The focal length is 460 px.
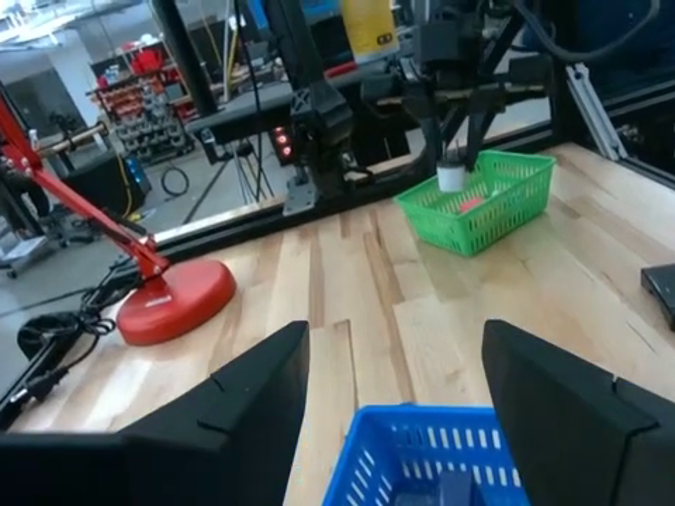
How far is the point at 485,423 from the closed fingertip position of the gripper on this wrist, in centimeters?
15.6

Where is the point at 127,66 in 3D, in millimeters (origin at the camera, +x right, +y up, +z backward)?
(-2162, 1920, -4779)

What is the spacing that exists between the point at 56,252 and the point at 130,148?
1.360 meters

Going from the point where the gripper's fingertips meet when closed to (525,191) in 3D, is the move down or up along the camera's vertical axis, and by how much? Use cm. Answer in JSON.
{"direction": "up", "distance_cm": 8.5}

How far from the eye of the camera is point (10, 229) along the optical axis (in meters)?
4.165

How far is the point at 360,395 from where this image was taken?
35.3 centimetres

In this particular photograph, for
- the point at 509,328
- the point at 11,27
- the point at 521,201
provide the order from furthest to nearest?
the point at 11,27, the point at 521,201, the point at 509,328

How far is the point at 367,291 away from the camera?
1.571 feet

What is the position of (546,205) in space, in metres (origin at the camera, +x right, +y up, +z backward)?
(0.236, 0.053, -0.503)

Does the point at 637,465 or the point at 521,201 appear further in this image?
the point at 521,201

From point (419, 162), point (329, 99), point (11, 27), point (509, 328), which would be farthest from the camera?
point (11, 27)

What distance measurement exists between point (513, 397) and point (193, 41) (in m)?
1.120

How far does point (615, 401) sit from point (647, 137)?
0.743 m

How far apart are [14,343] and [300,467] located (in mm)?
3211

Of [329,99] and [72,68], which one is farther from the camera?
[72,68]

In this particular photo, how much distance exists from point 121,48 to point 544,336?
537.9cm

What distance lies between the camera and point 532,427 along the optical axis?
82 mm

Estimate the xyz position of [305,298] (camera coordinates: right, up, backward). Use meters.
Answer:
(-0.034, -0.051, -0.507)

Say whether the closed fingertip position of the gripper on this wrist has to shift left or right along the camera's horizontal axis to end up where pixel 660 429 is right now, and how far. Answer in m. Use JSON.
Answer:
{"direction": "right", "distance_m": 0.027}

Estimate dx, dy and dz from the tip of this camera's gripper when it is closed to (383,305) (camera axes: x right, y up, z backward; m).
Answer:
(0.030, -0.032, -0.340)

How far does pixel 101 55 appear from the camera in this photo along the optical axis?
465.7cm

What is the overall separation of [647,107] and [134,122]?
16.817 ft

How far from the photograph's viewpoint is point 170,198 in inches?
170.48

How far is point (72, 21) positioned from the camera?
448.1 centimetres

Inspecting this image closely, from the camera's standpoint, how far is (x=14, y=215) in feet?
13.245

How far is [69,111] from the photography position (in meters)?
4.666
